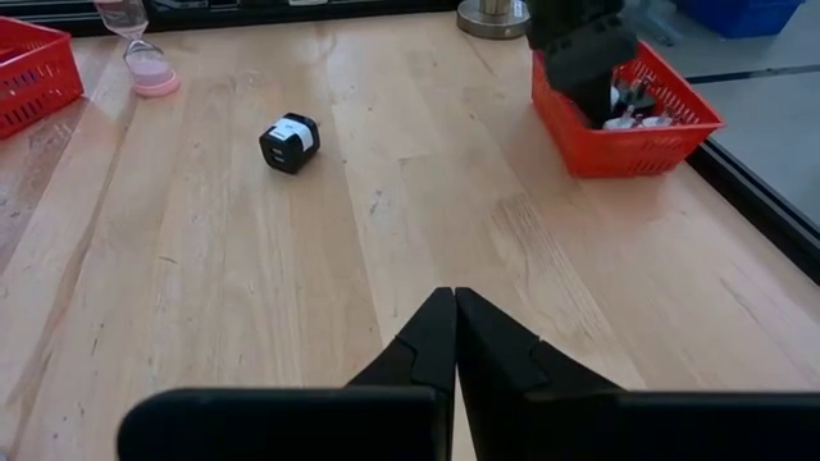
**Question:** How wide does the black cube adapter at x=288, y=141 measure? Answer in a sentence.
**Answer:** To grasp the black cube adapter at x=288, y=141, the gripper must open about 5.3 cm.

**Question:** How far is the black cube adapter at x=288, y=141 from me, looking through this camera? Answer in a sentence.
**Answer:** From the viewpoint of this photo, the black cube adapter at x=288, y=141 is 32.5 cm away.

